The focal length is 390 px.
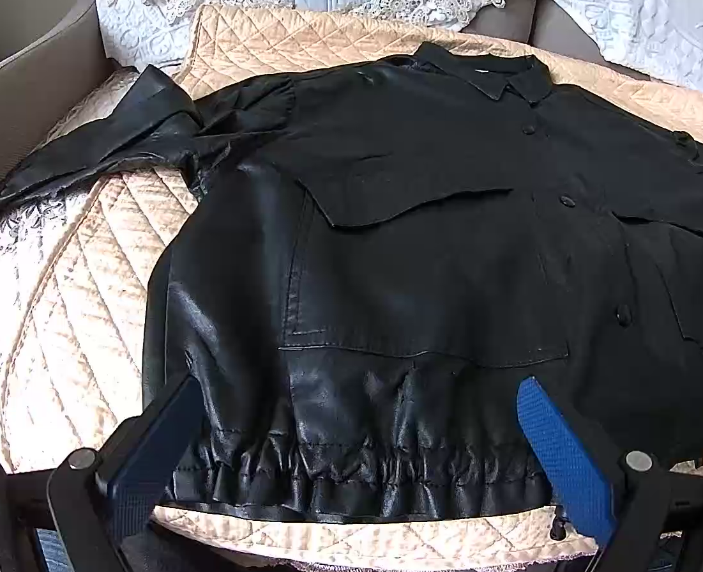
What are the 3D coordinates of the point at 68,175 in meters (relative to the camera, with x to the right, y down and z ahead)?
(-0.271, -0.101, 0.293)

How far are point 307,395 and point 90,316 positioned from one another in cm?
16.1

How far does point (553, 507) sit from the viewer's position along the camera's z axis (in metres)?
0.17

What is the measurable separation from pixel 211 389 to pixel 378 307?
9.7 centimetres

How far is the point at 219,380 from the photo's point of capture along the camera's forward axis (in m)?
0.18

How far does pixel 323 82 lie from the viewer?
1.283 feet

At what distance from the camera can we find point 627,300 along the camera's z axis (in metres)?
0.22

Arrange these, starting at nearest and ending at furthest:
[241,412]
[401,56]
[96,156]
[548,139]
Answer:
[241,412] < [96,156] < [548,139] < [401,56]

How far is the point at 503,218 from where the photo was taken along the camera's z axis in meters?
0.27

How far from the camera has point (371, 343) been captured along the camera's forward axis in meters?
0.20

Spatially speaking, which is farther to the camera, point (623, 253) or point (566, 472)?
point (623, 253)

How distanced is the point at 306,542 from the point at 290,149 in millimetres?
279

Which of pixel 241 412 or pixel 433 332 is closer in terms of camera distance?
pixel 241 412

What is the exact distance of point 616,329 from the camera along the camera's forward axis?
0.690 feet

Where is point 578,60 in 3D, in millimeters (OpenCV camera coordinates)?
(366, -358, 478)

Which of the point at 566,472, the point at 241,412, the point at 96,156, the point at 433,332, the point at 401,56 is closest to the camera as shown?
the point at 566,472

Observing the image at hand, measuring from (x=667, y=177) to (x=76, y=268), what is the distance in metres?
0.61

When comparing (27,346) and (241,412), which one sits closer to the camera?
(241,412)

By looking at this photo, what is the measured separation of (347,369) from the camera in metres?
0.19

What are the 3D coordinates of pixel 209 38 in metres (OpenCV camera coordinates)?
(-0.195, -0.333, 0.432)

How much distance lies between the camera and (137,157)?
278 mm

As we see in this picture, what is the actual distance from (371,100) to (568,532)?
41.8 cm

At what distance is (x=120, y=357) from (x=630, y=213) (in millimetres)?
445
